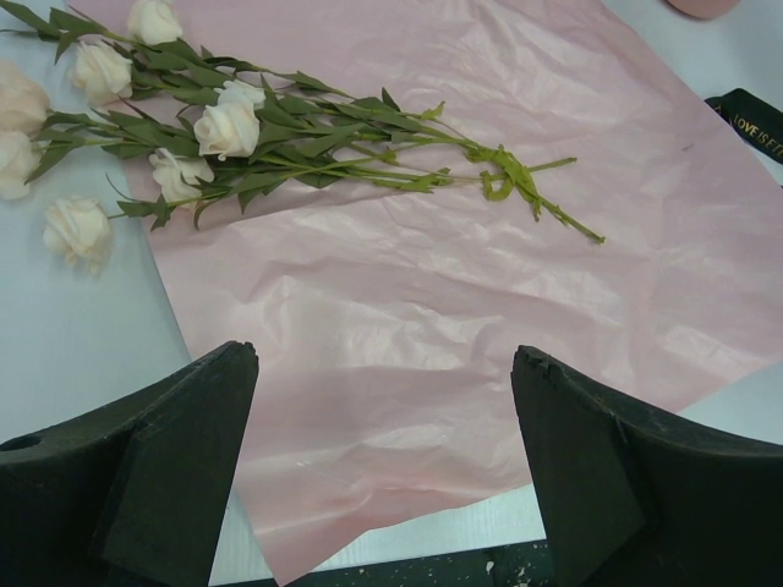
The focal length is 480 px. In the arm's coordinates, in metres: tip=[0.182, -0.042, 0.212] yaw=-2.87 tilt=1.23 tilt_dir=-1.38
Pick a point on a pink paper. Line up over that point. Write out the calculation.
Pink paper: pixel (384, 306)
Going straight down, the gripper lands at: (319, 416)
Offset right in the image ≈ 0.046 m
Offset up in the image ≈ 0.082 m
Image right, in the arm's axes = (cos(yaw), sin(yaw)) = (cos(-2.87), sin(-2.87)) = (-0.963, -0.268)
Image up, in the arm's axes = (-sin(yaw), cos(yaw)) = (0.268, -0.963)
Move = offset right × image right + offset up × image up = 0.046 × (-0.963, -0.268) + 0.082 × (0.268, -0.963) = (-0.022, -0.091) m
Goal = tip + move = (0.182, -0.042) + (-0.022, -0.091) = (0.160, -0.133) m
Distance to move = √((-0.022)² + (-0.091)²) = 0.094 m
Lined up before moving (within 0.02 m)? 0.094 ≥ 0.02, so no
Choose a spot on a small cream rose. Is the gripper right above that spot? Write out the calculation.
Small cream rose: pixel (102, 70)
Going straight down, the gripper lands at: (319, 416)
Offset right in the image ≈ -0.167 m
Offset up in the image ≈ 0.232 m
Image right, in the arm's axes = (cos(yaw), sin(yaw)) = (cos(-2.87), sin(-2.87)) = (-0.963, -0.268)
Image up, in the arm's axes = (-sin(yaw), cos(yaw)) = (0.268, -0.963)
Move = offset right × image right + offset up × image up = -0.167 × (-0.963, -0.268) + 0.232 × (0.268, -0.963) = (0.223, -0.179) m
Goal = tip + move = (0.182, -0.042) + (0.223, -0.179) = (0.405, -0.221) m
Distance to move = √(0.223² + (-0.179)²) = 0.286 m
Lined up (within 0.02 m)? 0.286 ≥ 0.02, so no
